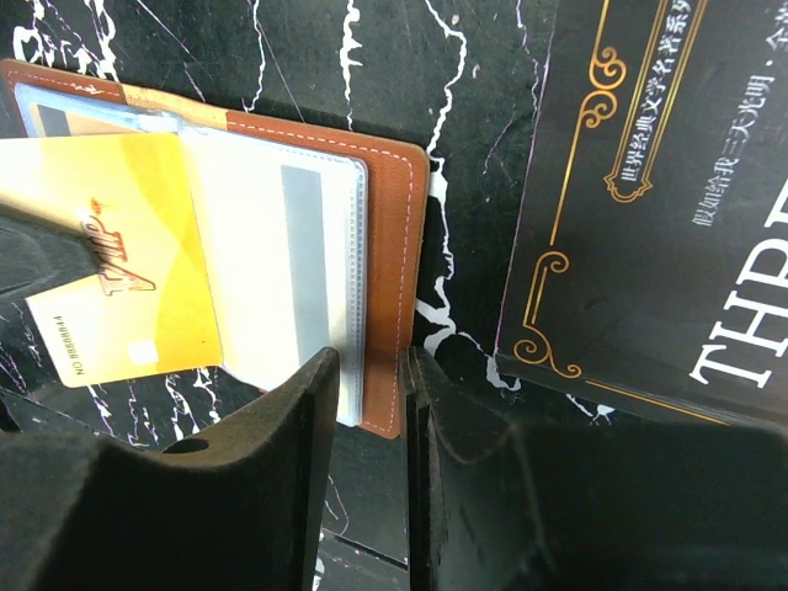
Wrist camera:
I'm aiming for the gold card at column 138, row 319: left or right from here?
Left
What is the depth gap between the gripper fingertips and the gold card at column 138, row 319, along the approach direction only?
Approximately 0.7 inches
